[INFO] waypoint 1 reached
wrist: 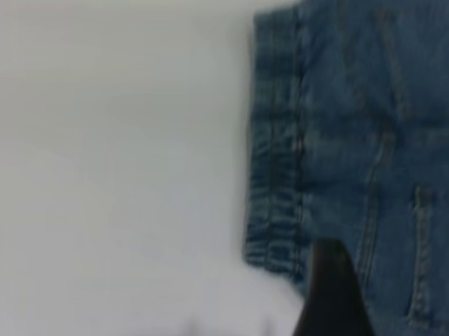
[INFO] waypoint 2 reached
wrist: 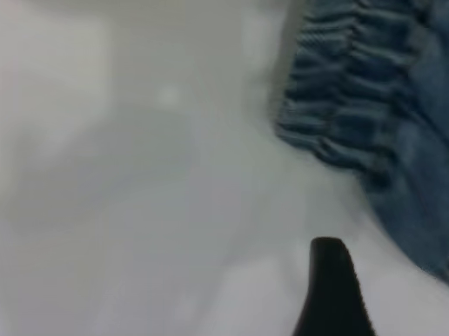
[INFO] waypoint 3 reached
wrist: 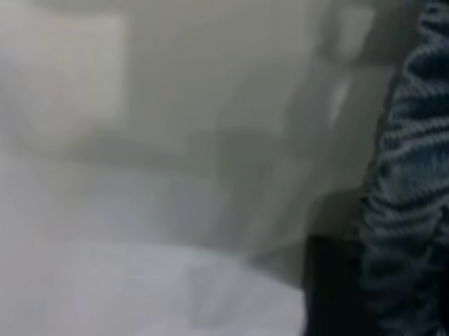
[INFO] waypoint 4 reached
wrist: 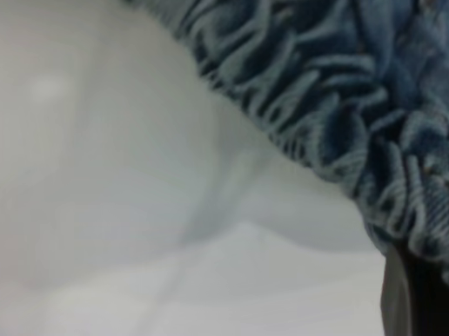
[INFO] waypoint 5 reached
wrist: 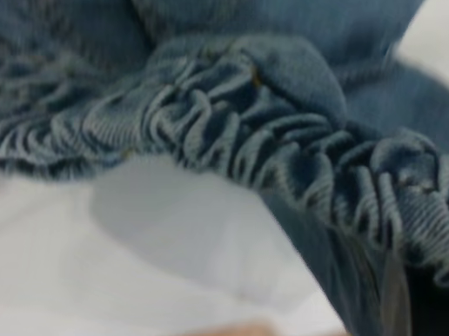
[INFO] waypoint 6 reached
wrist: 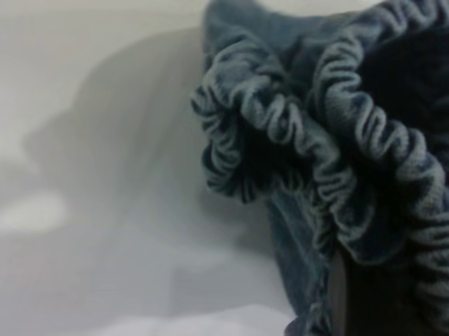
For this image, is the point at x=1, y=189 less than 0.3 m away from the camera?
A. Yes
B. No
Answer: A
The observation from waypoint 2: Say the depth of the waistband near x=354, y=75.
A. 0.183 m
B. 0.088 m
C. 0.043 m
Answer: A
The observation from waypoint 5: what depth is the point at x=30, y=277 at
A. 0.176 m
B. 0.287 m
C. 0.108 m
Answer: B
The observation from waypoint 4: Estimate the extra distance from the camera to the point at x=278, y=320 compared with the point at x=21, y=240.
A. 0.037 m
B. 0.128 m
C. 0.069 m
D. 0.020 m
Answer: C
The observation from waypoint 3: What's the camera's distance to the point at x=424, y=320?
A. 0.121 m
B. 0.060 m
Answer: A
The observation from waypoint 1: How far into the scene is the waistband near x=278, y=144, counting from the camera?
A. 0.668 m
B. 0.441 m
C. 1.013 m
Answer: B
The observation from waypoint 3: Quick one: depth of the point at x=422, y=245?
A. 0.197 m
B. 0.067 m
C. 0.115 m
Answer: C
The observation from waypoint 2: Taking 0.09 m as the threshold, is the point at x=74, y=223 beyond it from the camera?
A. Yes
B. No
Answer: A
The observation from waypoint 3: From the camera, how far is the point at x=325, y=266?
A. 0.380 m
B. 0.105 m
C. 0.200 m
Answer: B
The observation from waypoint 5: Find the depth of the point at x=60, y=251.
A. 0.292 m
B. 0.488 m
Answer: A
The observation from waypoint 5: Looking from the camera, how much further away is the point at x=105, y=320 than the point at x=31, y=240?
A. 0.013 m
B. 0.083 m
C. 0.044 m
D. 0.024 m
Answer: C
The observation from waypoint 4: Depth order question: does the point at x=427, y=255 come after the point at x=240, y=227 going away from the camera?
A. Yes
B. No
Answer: B
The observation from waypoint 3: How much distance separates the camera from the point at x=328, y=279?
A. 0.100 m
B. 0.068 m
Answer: A
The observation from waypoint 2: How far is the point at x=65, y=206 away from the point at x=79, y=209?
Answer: 0.005 m
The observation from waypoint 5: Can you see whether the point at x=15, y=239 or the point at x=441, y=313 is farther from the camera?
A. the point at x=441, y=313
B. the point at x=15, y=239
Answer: B
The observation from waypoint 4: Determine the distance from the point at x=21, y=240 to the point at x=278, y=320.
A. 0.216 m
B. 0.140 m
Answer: B
